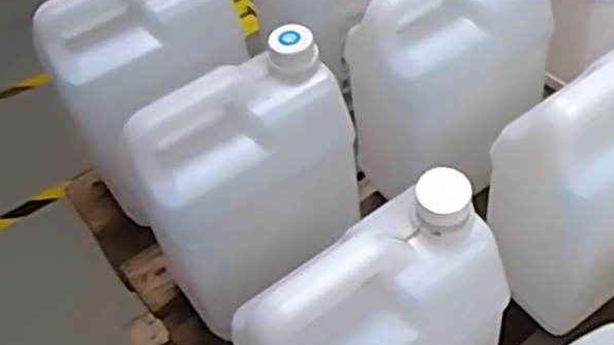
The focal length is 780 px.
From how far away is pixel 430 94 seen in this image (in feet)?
2.483

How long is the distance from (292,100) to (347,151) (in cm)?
7.9

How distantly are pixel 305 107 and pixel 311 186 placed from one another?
0.085m

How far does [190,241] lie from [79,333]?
4.019ft

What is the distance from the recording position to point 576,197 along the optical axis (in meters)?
0.631

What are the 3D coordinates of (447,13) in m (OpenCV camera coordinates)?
(0.140, -0.159, 0.774)

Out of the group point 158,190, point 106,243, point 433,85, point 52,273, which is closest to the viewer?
point 158,190

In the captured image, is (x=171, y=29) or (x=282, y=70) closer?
(x=282, y=70)

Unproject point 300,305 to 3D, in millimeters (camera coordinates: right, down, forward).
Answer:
(-4, 90, 536)

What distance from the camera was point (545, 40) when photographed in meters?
0.800

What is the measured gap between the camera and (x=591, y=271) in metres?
0.706

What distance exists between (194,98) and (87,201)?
0.400 metres

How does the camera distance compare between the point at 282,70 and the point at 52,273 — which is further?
the point at 52,273

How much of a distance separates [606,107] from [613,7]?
0.307 meters

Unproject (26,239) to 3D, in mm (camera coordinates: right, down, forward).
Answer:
(-648, 154, 1851)

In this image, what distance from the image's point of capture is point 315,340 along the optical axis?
0.538m

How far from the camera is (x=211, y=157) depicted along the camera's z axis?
0.685 meters

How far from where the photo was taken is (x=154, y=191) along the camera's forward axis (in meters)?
0.652

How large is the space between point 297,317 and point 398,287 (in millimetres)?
75

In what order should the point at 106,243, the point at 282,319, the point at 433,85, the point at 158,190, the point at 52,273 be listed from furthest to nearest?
the point at 52,273 → the point at 106,243 → the point at 433,85 → the point at 158,190 → the point at 282,319

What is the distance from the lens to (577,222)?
0.649 metres

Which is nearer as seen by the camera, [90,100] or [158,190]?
[158,190]

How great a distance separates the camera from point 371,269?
1.786 ft
